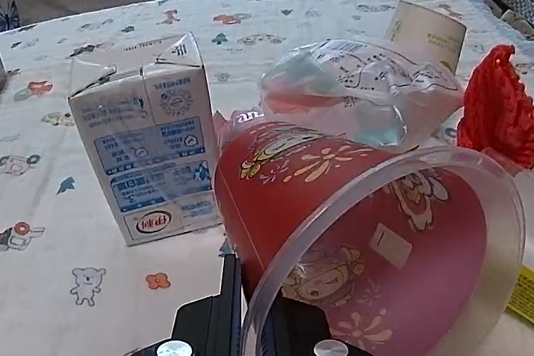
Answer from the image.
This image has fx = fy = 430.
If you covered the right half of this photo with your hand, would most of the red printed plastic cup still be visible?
No
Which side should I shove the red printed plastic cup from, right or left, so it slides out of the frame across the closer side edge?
Left
